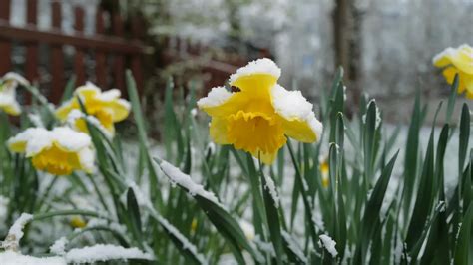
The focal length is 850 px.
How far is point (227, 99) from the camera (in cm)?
52.6
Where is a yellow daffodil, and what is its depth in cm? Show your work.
Position in the image: (259, 112)
Opposite edges: (199, 100), (321, 128)
Span in the image = sqrt((321 - 199)^2 + (128 - 100)^2) = 125 px
Actual span ≈ 7.8 cm
Depth = focal length * actual span / span in the image = 850 * 7.8 / 125 = 53.0 cm
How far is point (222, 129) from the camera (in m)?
0.552
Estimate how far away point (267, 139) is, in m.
0.529
